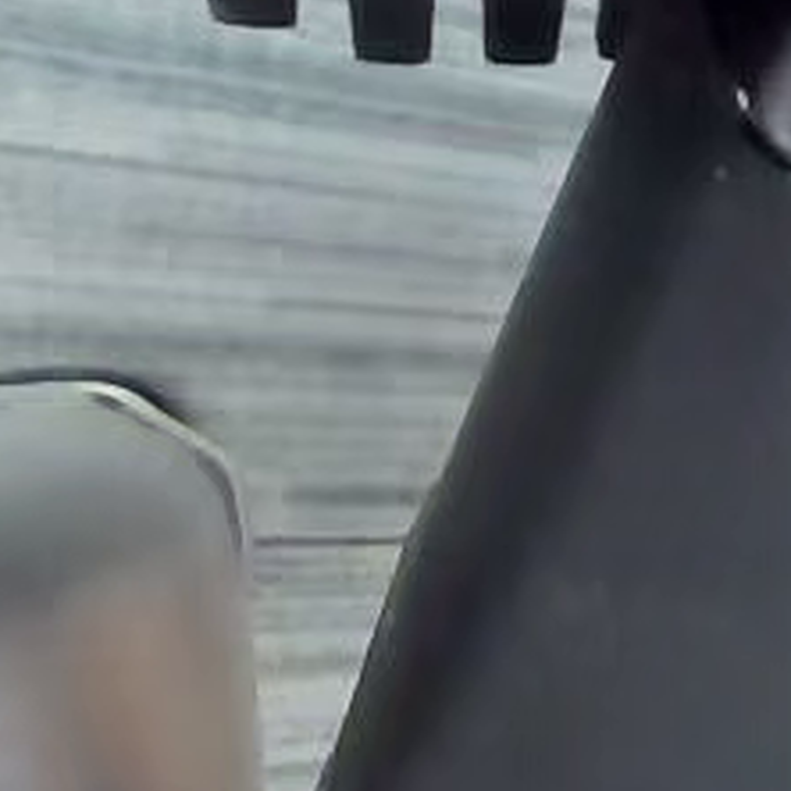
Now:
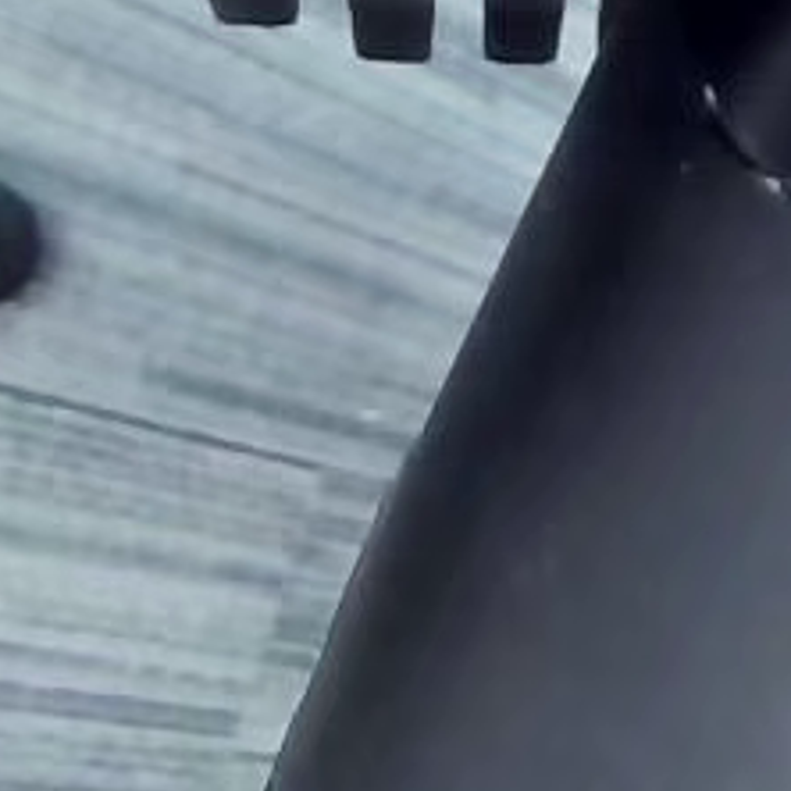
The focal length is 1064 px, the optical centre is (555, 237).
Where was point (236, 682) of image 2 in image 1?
hidden
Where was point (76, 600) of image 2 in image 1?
[285, 712]
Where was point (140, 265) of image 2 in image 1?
[260, 398]
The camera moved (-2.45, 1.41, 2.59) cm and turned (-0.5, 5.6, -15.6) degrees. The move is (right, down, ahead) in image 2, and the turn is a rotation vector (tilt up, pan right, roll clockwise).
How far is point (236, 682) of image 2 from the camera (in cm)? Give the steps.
Match in image 1: hidden, so can't triangulate
Depth ~ 53.1 cm
